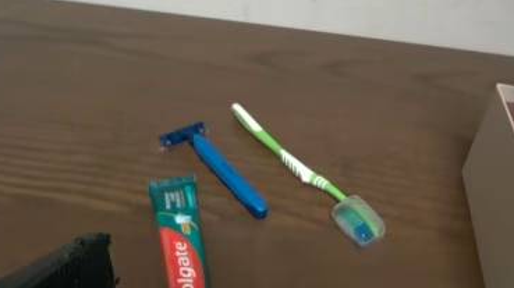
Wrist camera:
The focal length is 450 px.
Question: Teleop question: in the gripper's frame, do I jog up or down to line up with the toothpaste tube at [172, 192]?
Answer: Down

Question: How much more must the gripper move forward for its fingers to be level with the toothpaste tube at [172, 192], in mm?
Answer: 185 millimetres

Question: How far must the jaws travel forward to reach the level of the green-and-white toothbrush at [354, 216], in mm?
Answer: 179 millimetres

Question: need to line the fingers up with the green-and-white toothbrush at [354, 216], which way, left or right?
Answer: Right

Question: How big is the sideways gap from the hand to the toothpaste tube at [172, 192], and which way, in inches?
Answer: Left: 4.1 inches

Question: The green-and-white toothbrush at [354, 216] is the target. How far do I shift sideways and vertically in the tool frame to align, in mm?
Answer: Right: 24 millimetres, then down: 146 millimetres

